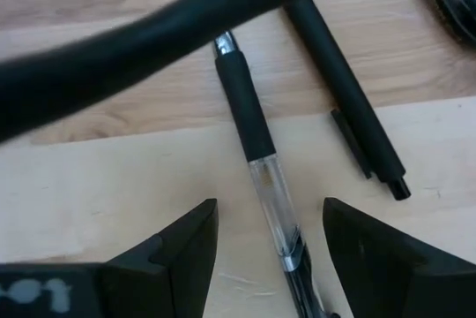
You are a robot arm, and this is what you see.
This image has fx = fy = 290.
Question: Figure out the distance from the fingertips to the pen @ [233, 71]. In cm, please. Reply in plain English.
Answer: About 5.5 cm straight-line.

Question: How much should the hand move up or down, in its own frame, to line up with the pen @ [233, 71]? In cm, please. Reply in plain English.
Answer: Move 5.1 cm up.

